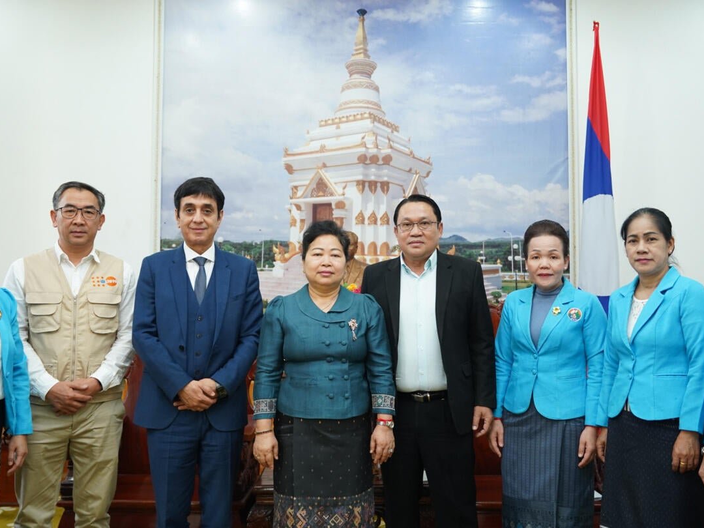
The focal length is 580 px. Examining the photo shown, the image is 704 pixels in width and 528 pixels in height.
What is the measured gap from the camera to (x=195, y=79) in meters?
4.14

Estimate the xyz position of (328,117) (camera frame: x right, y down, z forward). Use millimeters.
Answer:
(-170, -1051, 4152)

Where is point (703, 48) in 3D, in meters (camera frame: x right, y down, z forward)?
(2.51, -1.53, 4.07)

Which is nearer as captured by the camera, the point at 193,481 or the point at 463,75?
the point at 193,481

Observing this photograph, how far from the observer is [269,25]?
416cm

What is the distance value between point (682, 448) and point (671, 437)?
0.05m

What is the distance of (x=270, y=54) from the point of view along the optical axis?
13.6ft

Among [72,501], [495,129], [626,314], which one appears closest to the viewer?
[626,314]

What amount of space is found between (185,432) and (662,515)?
1.70 meters

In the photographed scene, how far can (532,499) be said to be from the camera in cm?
214

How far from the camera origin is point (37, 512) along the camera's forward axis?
2331mm

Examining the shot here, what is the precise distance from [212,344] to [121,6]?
312 centimetres

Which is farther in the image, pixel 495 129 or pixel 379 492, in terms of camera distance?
pixel 495 129

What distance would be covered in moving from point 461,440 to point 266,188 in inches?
98.6

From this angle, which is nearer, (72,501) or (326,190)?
(72,501)

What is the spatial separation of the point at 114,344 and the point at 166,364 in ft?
1.50

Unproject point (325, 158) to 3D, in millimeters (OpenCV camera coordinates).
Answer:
(-188, -758, 4136)

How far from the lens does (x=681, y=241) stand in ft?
13.4

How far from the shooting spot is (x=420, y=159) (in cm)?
413

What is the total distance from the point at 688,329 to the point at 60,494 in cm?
292

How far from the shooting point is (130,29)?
4167 mm

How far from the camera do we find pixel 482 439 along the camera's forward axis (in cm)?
337

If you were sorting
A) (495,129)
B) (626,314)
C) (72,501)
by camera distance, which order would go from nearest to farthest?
(626,314) → (72,501) → (495,129)
